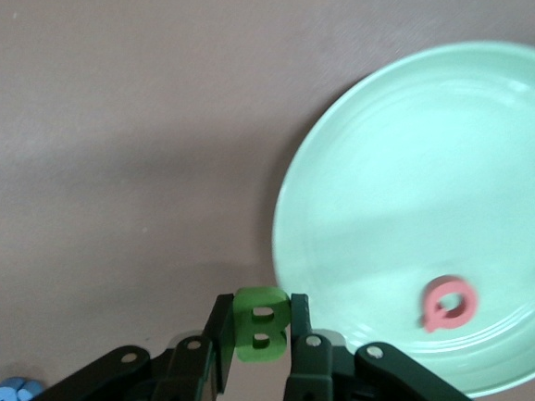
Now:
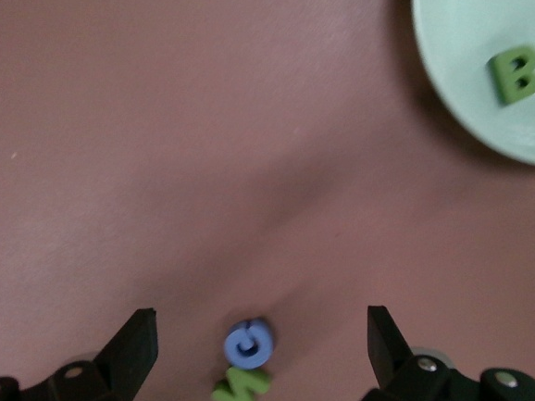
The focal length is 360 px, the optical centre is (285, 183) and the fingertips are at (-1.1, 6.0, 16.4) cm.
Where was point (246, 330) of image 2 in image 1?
[17, 391]
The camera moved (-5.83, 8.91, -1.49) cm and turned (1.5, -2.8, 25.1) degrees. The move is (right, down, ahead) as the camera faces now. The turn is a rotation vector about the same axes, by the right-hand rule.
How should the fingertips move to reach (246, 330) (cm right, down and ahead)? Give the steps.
Same point in image 1: (17, 391)
Lens distortion: small
Corrected for the turn = (17, 391) rotated by (-1.5, 2.8, -25.1) degrees = (151, 488)
Disparity in y = 488 - 330 = 158 px
Pixels from centre = 488 - 183 = 305 px
Depth = (focal length × move down - pixels from centre × move ahead) / disparity = (360 × 8.91 - 305 × (-1.49)) / 158 = (3207.6 - (-454.45)) / 158 = 3662.05 / 158 = 23.2 cm
Right of the camera = (x - centre x) × depth / focal length = (246 - 285) × 23.2 / 360 = -2.5 cm
Down from the camera = (y - centre y) × depth / focal length = (330 - 183) × 23.2 / 360 = 9.5 cm
Offset = (right, down, depth) - fingertips = (-2.5, 9.5, 23.2) - (-1.1, 6.0, 16.4) = (-1.4, 3.5, 6.8) cm
If I closed now, would that point be between the fingertips? no
